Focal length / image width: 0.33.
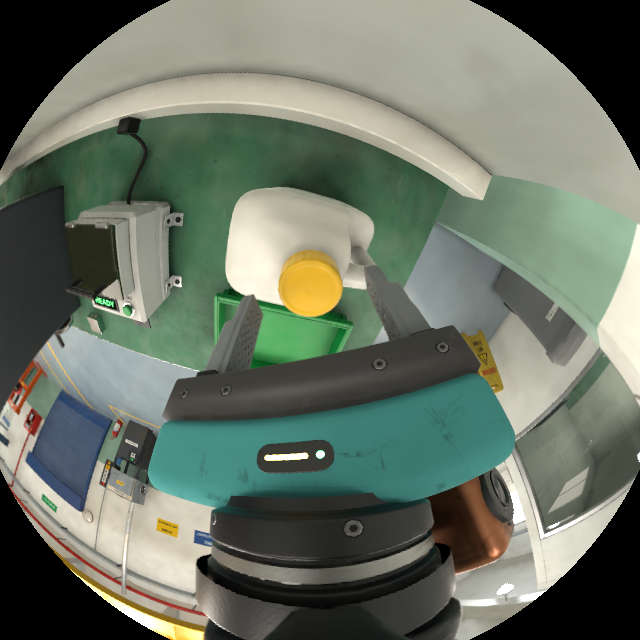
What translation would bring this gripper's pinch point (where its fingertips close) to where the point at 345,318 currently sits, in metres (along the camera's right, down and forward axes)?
(0.065, 0.017, 0.334)

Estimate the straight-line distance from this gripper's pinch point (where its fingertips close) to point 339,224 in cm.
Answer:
6.9

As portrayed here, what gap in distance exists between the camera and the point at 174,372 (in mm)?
1773

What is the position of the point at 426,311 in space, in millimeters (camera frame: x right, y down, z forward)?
(821, -66, 1502)

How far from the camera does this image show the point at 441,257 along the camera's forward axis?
1242 millimetres

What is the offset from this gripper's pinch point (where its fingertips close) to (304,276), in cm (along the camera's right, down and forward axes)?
(-0.4, -0.9, -0.8)

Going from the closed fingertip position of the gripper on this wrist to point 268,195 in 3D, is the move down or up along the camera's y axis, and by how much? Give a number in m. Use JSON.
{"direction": "up", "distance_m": 0.086}

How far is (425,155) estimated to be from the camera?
0.21 meters

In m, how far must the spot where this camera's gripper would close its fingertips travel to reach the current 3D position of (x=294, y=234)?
0.05

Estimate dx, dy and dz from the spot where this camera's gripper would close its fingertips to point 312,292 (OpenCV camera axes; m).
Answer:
(0.001, 0.001, -0.001)

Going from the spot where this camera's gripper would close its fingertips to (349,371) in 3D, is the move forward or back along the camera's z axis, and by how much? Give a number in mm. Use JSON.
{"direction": "back", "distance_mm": 91}

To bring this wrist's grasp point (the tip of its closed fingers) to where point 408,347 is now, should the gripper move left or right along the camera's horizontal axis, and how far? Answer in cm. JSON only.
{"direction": "right", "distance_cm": 3.4}

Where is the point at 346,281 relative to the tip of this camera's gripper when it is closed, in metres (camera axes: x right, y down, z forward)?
(0.031, -0.015, 0.039)

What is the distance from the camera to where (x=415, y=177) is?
0.32 meters

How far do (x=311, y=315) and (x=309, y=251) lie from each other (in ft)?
0.16

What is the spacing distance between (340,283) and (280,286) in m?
0.04

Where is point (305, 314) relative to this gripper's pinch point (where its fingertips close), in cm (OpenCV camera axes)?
(-0.4, 1.6, 1.0)

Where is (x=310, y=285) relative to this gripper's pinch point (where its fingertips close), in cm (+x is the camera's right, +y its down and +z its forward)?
(0.0, -0.4, -0.4)

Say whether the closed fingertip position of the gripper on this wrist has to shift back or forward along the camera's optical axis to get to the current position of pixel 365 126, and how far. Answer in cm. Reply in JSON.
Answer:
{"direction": "forward", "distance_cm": 3.8}

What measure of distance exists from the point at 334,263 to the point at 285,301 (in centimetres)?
4.6
